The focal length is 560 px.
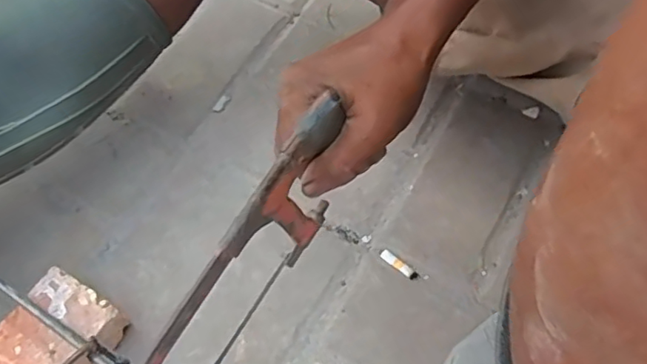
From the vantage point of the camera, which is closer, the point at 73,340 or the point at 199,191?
the point at 73,340

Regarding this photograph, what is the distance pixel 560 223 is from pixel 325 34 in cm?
58.5

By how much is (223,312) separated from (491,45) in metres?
0.321

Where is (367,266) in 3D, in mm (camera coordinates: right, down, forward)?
(40, 78, 519)

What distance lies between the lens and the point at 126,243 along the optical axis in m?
0.547

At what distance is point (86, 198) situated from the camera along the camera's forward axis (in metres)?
0.570

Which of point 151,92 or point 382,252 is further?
point 151,92

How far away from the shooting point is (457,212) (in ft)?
1.759

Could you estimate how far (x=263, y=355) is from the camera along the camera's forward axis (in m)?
0.488

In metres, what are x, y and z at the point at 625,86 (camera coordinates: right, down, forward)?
(0.043, -0.014, 0.080)

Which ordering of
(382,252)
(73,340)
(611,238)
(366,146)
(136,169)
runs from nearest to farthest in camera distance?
(611,238) < (366,146) < (73,340) < (382,252) < (136,169)

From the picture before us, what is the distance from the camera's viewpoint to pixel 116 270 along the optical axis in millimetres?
535

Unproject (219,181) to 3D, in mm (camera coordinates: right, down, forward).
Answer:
(-105, 0, 572)

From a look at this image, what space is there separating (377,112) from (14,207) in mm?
432

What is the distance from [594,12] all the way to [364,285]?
28.5 cm

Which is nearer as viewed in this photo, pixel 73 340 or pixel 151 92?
pixel 73 340

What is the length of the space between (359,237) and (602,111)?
45.2 cm

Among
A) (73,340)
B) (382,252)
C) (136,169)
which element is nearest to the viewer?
(73,340)

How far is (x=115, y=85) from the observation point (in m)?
0.482

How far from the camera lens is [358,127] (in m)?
0.318

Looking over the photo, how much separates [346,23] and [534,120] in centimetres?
23.9

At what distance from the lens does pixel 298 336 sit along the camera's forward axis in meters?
0.494

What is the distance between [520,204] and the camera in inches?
21.19
